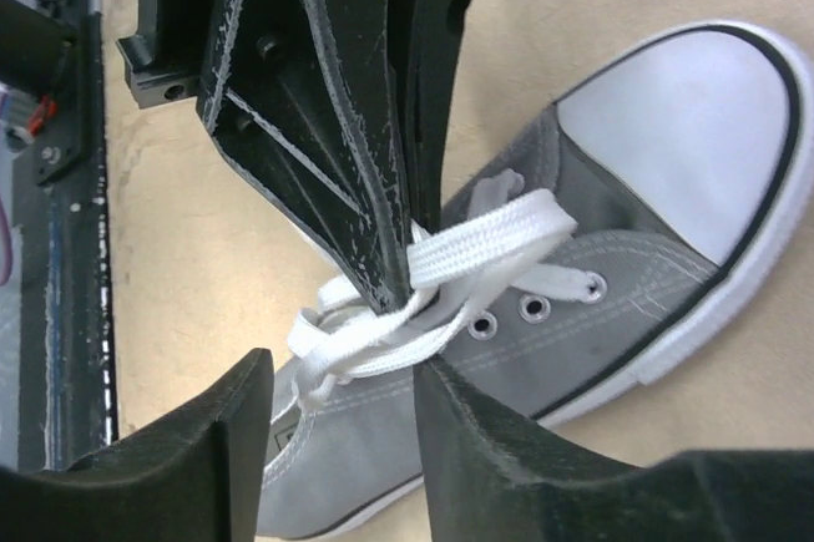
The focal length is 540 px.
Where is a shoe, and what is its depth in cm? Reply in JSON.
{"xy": [673, 152], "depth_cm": 14.7}
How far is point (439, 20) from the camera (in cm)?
12.0
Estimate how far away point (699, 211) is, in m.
0.145
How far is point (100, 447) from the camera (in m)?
0.352
